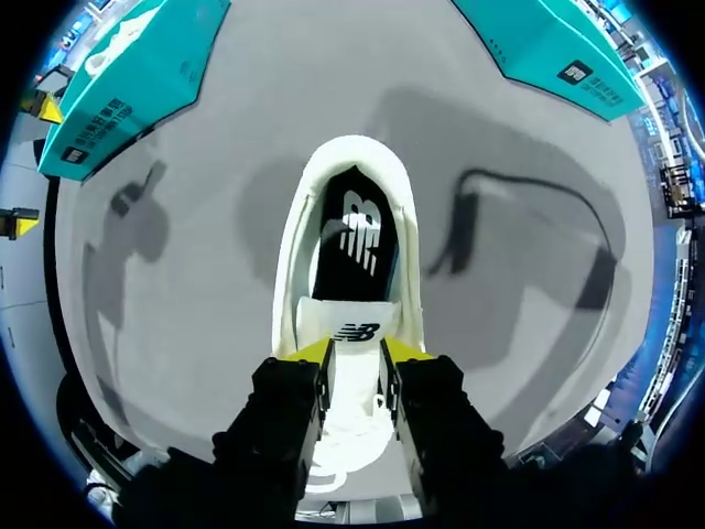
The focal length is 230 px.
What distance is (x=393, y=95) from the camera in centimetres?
20.4

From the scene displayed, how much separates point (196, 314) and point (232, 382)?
8.7 cm

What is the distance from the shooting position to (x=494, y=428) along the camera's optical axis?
0.22m

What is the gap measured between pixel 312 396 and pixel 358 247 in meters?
0.11

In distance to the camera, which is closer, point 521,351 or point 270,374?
point 270,374

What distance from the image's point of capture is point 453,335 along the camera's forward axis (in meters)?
0.21

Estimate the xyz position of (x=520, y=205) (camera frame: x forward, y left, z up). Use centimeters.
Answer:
(21.1, -18.1, 5.4)

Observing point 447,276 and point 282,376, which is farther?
point 447,276

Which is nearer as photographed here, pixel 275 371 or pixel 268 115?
pixel 275 371

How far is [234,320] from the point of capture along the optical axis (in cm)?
20.7

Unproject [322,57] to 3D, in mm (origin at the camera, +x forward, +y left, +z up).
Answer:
(201, 42, 230)

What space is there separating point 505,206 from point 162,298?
404mm

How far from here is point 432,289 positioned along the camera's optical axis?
21.1 centimetres

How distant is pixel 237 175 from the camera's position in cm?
20.4

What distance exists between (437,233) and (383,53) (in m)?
0.22

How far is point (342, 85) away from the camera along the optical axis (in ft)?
0.67

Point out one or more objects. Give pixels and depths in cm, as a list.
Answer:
- white fabric tongue [355, 328]: 11.4 cm

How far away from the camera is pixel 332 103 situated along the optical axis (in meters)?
0.20
